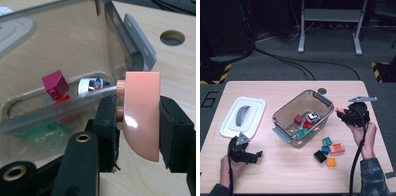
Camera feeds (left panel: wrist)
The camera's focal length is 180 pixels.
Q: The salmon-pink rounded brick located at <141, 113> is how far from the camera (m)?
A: The salmon-pink rounded brick located at <141, 113> sits about 0.103 m away.
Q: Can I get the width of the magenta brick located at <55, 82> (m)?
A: Approximately 0.036 m.
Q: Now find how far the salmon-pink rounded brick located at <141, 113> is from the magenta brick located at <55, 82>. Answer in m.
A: Estimated: 0.210 m.
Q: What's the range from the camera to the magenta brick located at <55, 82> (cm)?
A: Close to 27.6 cm.
